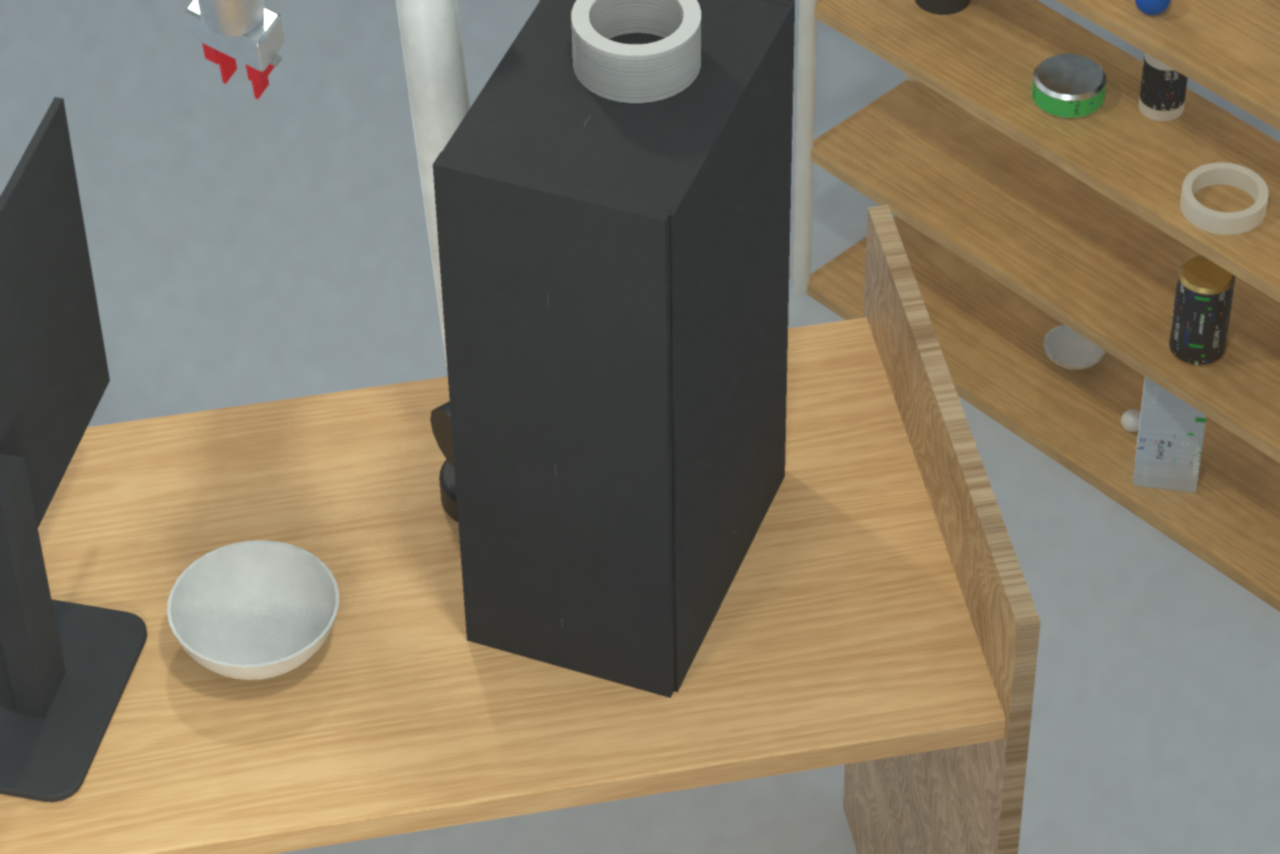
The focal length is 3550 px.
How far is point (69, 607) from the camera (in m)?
3.193
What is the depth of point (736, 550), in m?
3.202
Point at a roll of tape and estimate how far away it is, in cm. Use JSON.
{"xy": [641, 62], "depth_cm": 280.0}
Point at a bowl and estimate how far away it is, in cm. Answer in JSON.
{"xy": [253, 608], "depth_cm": 319.5}
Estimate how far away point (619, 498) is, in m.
2.965
